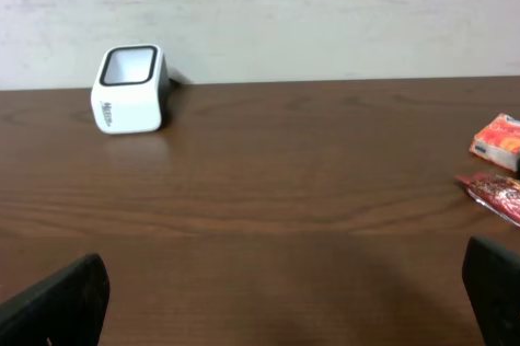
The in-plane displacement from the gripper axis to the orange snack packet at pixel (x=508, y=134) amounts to 25.7 centimeters right and 7.8 centimeters down.
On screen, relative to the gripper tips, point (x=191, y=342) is lower.
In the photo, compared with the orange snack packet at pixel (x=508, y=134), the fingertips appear lower.
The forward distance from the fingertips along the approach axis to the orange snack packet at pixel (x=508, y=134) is 29.2 centimeters.
